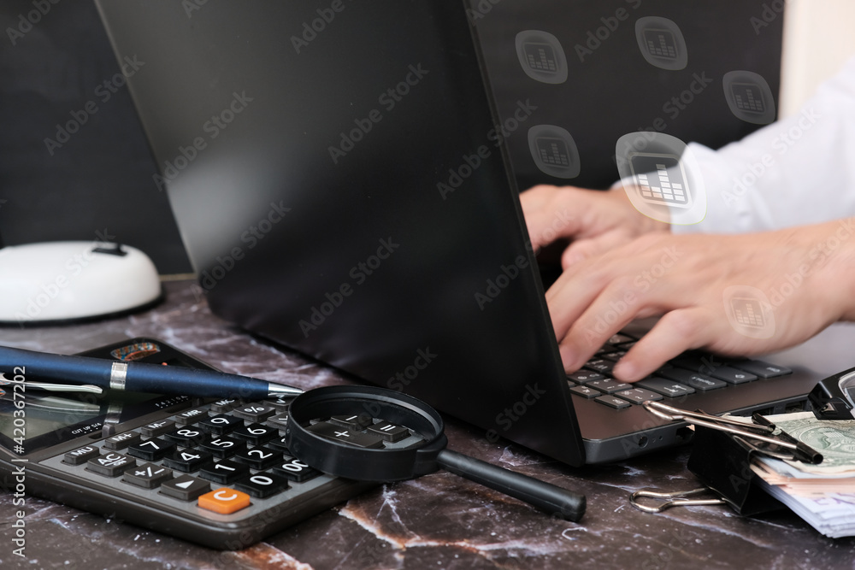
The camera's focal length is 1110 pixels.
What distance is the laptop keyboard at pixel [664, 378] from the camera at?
Estimated at 0.633 m.
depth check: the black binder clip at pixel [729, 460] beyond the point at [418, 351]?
No
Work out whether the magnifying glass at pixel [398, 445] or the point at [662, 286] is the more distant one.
The point at [662, 286], I'd say.
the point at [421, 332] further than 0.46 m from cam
Yes
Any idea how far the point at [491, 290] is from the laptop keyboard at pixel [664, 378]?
It's about 0.155 m.
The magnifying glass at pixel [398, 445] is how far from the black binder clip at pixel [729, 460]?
Roughly 0.161 m.
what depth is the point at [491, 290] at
Estimated at 0.531 m.
